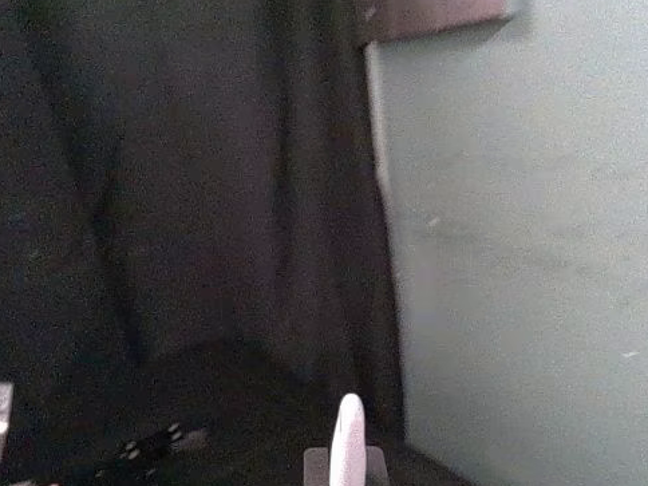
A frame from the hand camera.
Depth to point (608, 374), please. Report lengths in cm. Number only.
73.3
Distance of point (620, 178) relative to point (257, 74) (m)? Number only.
0.556
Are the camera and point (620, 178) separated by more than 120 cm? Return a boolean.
False
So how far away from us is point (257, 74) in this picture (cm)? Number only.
87.5
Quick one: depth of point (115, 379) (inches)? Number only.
34.3
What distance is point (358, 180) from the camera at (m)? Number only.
0.931
